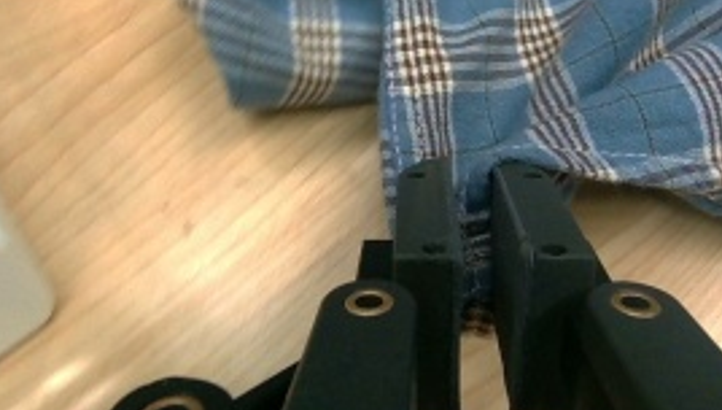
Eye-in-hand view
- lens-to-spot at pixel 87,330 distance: 13.8 cm
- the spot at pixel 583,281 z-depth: 7.3 cm
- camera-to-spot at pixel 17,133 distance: 16.3 cm
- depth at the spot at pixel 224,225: 14.7 cm
